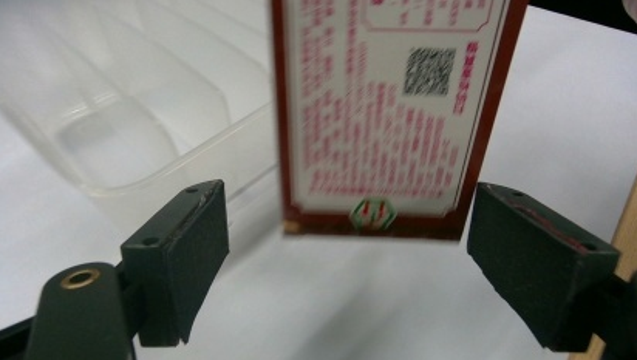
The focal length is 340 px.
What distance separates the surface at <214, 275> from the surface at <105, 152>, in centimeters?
15.5cm

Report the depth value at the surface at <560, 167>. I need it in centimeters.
21.4cm

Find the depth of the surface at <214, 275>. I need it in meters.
0.087m

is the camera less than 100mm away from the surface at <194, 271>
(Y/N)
Y

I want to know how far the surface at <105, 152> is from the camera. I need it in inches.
7.8in

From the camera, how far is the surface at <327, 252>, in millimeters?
167mm

